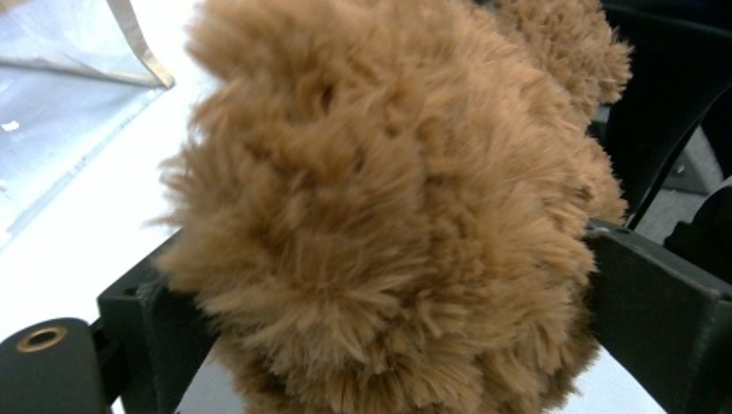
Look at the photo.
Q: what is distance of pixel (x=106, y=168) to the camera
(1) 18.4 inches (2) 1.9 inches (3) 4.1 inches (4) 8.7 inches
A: (4)
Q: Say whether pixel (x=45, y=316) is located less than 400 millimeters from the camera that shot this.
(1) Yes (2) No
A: (1)
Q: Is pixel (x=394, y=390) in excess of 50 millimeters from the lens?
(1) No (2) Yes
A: (2)
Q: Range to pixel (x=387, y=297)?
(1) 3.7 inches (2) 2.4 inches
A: (2)
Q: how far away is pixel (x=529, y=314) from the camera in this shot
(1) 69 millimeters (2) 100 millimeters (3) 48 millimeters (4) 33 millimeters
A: (1)
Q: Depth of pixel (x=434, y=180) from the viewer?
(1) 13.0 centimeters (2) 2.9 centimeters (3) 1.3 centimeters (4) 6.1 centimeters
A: (4)
